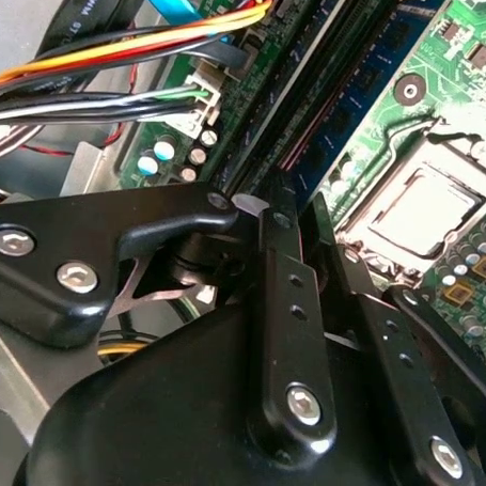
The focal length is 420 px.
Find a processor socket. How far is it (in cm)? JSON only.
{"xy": [436, 194], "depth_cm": 17.5}
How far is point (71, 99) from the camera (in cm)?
11.0
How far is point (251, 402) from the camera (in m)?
0.068
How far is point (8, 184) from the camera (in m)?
0.194
